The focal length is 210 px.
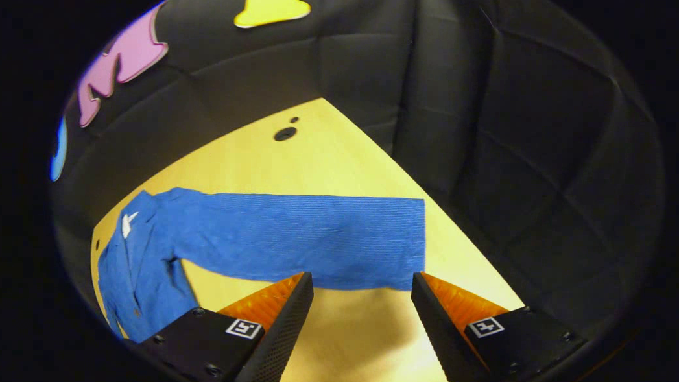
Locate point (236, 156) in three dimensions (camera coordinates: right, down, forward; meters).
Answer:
(-0.223, -0.084, 0.404)

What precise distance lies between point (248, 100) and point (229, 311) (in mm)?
538

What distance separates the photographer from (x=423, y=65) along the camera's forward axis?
0.486 metres

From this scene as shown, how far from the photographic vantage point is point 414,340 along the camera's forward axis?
146mm

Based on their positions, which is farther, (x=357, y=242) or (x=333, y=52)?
(x=333, y=52)

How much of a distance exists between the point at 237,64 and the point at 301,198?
40.2 cm

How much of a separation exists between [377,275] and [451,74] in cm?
59.8

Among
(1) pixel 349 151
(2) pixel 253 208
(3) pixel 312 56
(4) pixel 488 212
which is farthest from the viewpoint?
(4) pixel 488 212

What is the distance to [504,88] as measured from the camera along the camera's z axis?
330mm

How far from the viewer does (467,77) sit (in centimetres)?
40.5

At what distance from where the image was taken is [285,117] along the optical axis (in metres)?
0.503

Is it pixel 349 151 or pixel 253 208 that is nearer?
pixel 253 208

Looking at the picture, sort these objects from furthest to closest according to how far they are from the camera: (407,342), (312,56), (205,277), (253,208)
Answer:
(312,56) > (253,208) > (205,277) > (407,342)

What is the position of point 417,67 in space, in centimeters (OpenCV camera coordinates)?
(23.5, -44.3, 50.7)

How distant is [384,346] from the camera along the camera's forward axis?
0.487 ft

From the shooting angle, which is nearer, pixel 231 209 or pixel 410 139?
pixel 231 209

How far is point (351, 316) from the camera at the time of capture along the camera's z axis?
177 mm

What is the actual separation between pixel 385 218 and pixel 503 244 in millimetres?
633

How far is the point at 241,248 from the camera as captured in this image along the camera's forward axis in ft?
0.817

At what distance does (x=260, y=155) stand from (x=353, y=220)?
0.251 m

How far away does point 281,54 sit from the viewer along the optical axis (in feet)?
1.279

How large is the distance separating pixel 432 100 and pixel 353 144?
382 millimetres

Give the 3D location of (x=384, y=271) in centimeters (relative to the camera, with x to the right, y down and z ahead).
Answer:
(4.8, 10.0, 20.8)
